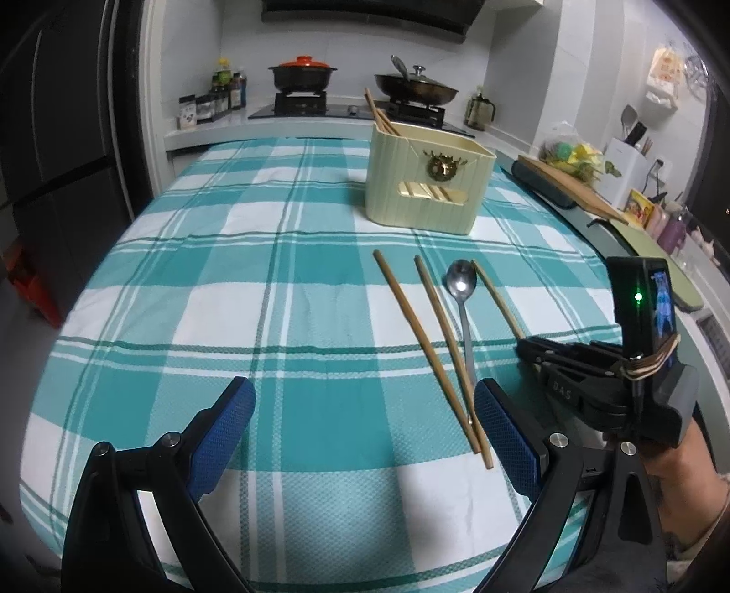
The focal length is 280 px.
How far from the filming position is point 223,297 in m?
0.24

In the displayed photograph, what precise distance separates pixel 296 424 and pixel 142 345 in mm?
157

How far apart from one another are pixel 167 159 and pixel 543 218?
0.99 meters

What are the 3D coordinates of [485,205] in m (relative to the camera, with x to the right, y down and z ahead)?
(0.231, -0.183, 0.474)

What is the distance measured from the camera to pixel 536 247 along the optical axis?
15.54 inches

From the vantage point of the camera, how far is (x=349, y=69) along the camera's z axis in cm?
93.9

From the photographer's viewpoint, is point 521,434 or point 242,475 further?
point 242,475

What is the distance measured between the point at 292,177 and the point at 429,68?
1084 mm

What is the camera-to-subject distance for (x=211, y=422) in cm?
7.7

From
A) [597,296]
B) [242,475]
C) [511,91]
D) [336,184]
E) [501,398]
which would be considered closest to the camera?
[501,398]

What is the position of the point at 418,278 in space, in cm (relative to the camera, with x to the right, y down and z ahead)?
(5.9, -2.5, 29.3)

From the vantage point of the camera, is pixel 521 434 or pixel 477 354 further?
pixel 477 354

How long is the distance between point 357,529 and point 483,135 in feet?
4.17

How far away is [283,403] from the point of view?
0.594 feet

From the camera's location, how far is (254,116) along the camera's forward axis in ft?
2.23

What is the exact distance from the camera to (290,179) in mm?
450

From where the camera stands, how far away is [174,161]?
0.63 meters
